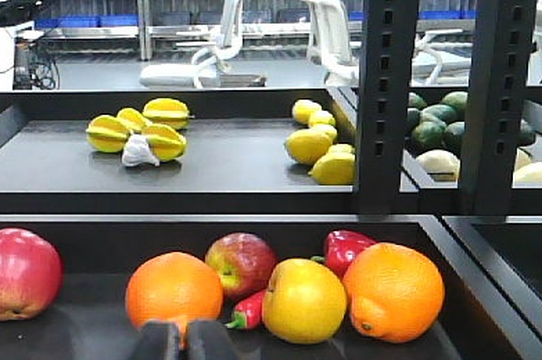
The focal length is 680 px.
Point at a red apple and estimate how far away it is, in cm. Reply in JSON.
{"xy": [14, 280], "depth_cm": 69.1}
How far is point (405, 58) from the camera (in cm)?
76.1
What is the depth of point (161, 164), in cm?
126.4
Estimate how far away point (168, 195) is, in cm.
90.9
